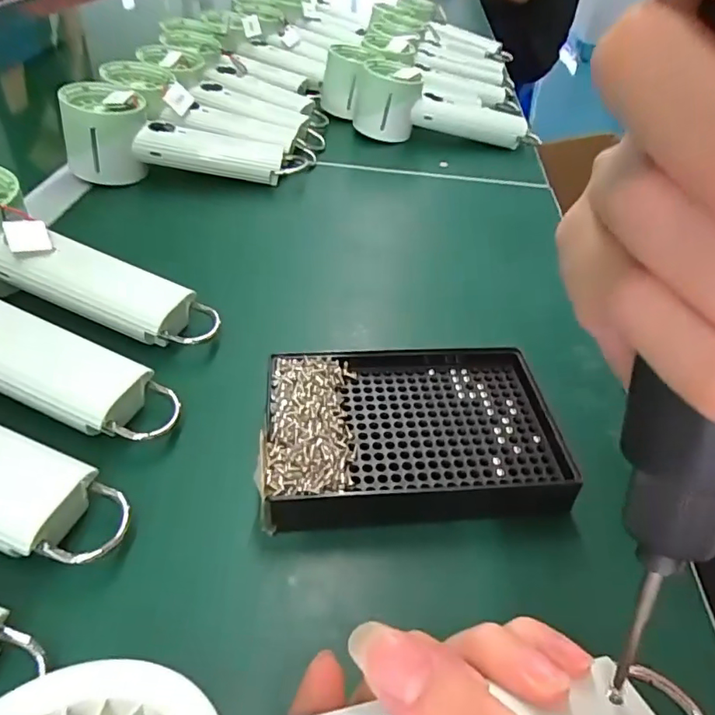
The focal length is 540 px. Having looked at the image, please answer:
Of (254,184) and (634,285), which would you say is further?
(254,184)

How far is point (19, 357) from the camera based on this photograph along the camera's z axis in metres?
0.259

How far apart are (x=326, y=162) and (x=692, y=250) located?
1.516 ft

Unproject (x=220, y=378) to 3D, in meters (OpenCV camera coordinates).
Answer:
(-0.078, 0.012, 0.310)

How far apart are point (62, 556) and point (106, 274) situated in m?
0.170

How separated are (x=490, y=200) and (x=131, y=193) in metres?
0.314

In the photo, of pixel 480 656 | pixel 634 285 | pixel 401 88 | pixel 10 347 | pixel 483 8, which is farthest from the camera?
pixel 483 8

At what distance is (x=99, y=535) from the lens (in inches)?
9.07

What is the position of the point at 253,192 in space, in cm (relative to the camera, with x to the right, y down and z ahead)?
(-9.0, -14.4, 47.2)

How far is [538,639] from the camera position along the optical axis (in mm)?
163

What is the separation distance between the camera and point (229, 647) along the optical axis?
20.5 centimetres

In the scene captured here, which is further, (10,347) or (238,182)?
(238,182)

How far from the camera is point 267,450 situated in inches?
9.43

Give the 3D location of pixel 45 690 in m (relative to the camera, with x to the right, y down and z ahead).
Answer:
(-0.074, 0.079, 0.128)

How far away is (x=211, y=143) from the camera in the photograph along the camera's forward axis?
46.4 centimetres

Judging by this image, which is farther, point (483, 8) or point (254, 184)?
point (483, 8)

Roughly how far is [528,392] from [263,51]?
22.67 inches

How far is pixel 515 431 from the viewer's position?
0.268m

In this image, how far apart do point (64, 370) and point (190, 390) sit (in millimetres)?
63

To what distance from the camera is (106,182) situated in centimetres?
44.9

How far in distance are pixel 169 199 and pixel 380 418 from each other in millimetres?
301

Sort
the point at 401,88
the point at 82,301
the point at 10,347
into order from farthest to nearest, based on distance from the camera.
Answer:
the point at 401,88 → the point at 82,301 → the point at 10,347

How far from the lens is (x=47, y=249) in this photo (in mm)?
309
